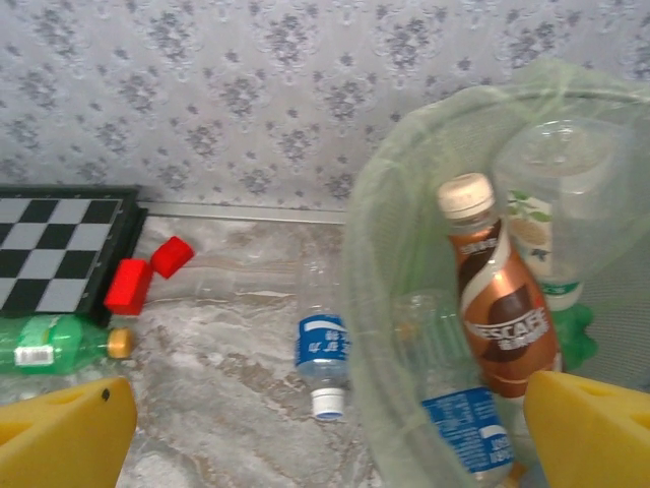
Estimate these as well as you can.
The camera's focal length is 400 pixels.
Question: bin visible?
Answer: Yes.

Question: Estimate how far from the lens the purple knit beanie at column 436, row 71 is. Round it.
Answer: Not in the image.

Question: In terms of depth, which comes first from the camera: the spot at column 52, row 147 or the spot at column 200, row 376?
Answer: The spot at column 200, row 376.

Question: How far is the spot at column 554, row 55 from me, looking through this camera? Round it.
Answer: Roughly 38cm.

